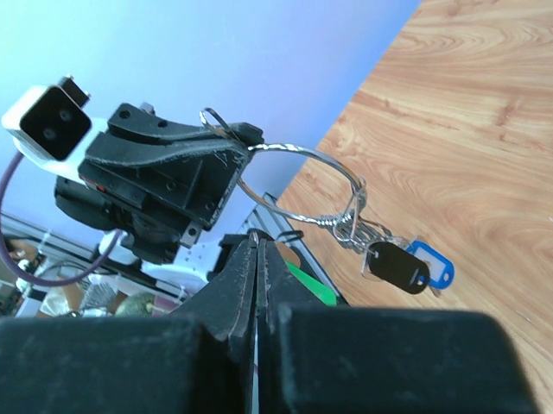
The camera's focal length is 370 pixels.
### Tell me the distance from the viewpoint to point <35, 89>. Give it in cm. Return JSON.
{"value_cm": 25.0}

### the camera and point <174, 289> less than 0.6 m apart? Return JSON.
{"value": false}

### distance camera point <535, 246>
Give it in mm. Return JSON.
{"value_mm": 332}

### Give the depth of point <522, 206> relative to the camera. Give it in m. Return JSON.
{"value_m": 0.357}

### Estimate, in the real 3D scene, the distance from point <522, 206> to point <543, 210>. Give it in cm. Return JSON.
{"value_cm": 1.8}

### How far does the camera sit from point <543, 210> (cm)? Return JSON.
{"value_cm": 34.1}

